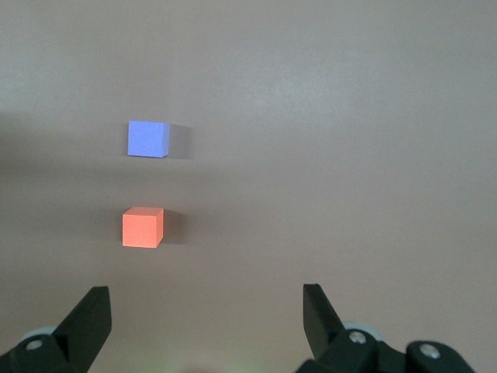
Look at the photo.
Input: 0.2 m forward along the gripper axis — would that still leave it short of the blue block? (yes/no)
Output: yes
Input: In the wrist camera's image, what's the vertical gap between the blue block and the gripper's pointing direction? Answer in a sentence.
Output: From the hand camera's perspective, the blue block is offset from the gripper centerline by 0.073 m up.
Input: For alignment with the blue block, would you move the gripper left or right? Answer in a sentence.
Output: The side of the gripper that the blue block is on is the left.
